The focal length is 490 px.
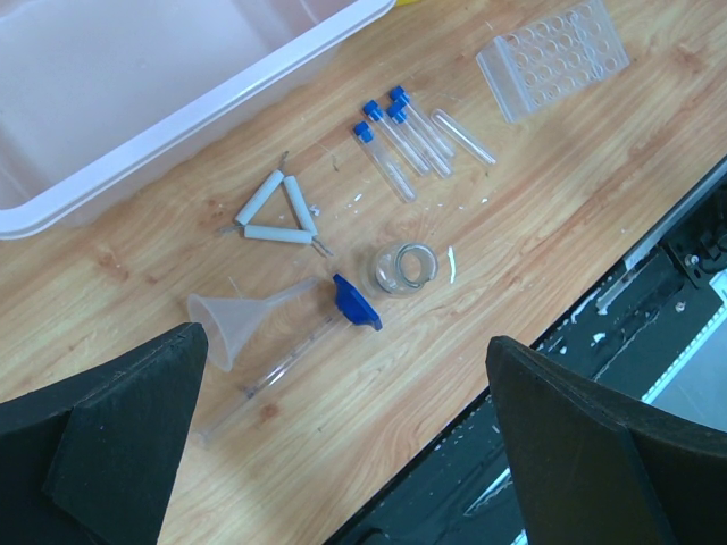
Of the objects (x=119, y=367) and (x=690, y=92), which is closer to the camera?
(x=119, y=367)

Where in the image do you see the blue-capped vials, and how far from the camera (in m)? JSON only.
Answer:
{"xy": [407, 131], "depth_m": 0.454}

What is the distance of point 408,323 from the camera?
440 millimetres

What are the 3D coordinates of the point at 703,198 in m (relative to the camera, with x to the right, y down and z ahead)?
(0.375, -0.082, 0.551)

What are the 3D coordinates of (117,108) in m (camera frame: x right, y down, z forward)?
(-0.194, -0.129, 0.377)

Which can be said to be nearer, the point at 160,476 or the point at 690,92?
the point at 160,476

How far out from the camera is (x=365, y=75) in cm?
44.6

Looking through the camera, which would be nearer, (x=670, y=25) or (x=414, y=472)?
(x=414, y=472)

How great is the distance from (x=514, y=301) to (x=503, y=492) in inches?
6.94

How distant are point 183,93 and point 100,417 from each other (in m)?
0.365

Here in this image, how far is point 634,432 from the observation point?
76 millimetres

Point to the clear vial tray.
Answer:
(552, 58)

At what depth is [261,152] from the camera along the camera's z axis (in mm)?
413

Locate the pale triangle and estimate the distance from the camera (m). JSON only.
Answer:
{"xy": [276, 211], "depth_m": 0.412}

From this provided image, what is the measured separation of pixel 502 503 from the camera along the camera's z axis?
44.9 centimetres

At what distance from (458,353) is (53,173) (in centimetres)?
36.6

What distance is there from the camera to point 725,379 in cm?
54.3

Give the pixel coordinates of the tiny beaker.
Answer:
[406,270]

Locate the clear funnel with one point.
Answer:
(220,324)

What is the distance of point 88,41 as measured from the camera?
375 millimetres

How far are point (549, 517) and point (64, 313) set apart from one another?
36.9cm

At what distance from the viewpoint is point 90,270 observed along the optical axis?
0.366 metres
